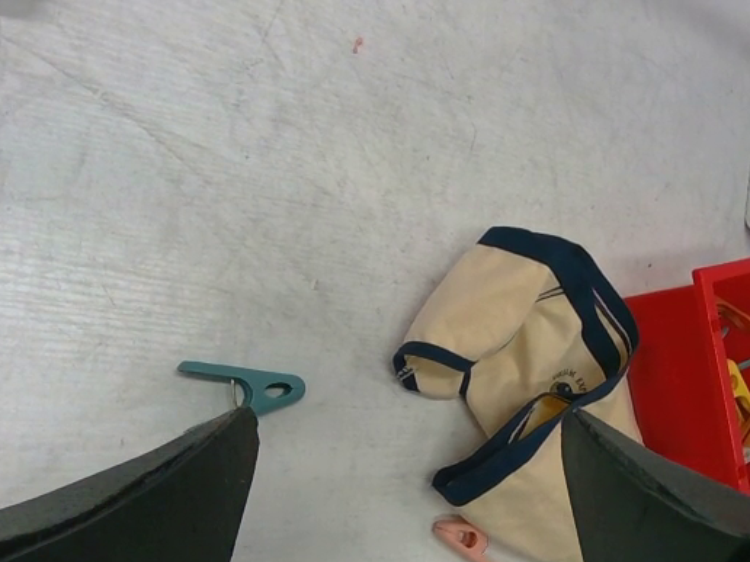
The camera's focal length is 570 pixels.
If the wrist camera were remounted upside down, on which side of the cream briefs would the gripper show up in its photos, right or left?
Right.
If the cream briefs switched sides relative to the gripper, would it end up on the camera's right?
No.
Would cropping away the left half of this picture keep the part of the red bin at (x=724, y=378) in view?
Yes.
